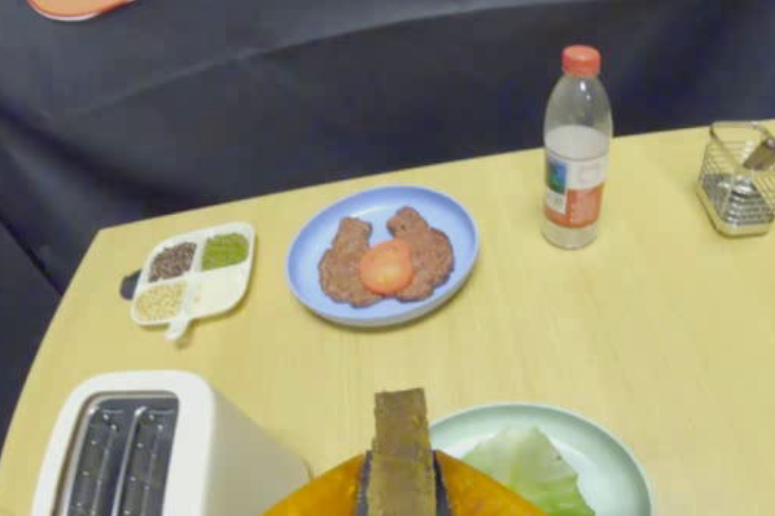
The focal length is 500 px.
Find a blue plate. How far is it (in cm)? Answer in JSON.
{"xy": [389, 198], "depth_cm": 60.0}
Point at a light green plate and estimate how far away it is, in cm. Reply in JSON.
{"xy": [594, 453], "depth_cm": 31.8}
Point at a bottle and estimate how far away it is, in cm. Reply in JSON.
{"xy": [580, 110], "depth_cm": 39.9}
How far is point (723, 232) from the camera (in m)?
0.481
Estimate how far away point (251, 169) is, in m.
0.769
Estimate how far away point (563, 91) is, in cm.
40.1
